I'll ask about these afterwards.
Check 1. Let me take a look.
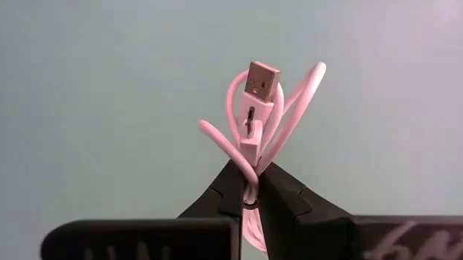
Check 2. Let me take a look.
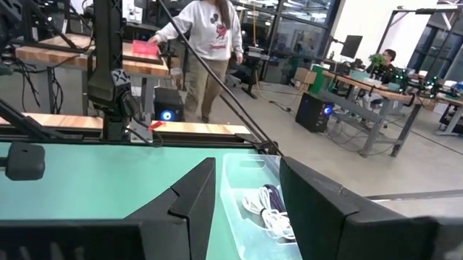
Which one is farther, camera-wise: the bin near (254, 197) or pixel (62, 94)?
Pixel (62, 94).

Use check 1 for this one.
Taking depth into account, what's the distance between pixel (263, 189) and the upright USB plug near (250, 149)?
1.7 cm.

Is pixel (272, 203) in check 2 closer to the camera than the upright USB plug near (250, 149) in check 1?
No.

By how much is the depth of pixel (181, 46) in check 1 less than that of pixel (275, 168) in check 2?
26.2 cm.

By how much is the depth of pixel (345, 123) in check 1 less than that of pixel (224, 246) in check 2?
12.8 cm.

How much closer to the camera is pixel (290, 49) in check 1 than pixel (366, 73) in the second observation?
288.0 cm.

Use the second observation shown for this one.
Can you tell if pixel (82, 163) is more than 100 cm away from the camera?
No.

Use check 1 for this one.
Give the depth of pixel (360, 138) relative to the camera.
22.2 cm.

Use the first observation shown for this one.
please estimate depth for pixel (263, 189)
8.6 cm.

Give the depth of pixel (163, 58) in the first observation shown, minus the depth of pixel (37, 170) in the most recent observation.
-7.9 cm.

